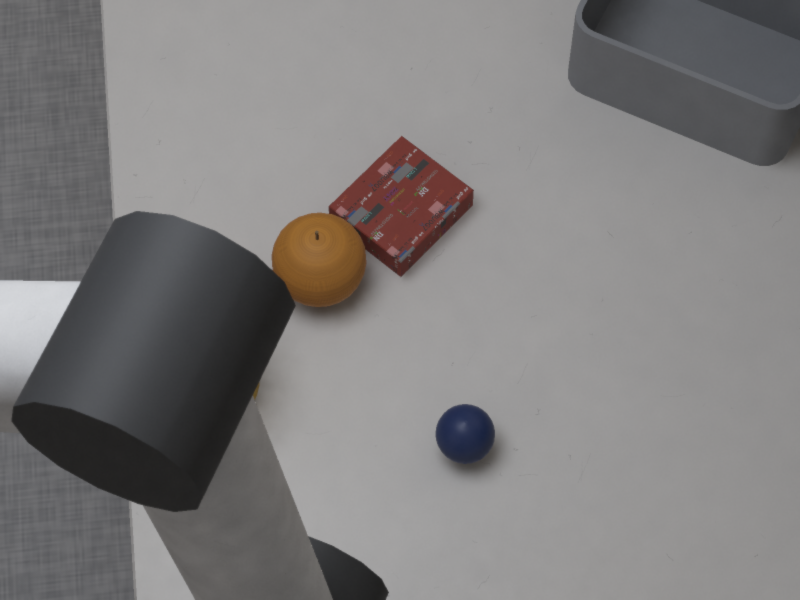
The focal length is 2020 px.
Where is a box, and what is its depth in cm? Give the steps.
Location: (403, 205)
Edges: (363, 243), (440, 166)
Span in the image = sqrt((440 - 363)^2 + (243 - 166)^2) = 109 px
True span ≈ 8.6 cm
Distance from the camera = focal length * true span / span in the image = 2020 * 8.6 / 109 = 159.4 cm
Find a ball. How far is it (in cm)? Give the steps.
Location: (465, 433)
Edges: (435, 434), (494, 434)
Span in the image = 494 - 435 = 59 px
True span ≈ 4.2 cm
Distance from the camera = focal length * true span / span in the image = 2020 * 4.2 / 59 = 143.8 cm
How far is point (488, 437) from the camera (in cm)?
143.5
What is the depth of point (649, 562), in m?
1.427
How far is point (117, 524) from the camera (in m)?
2.245
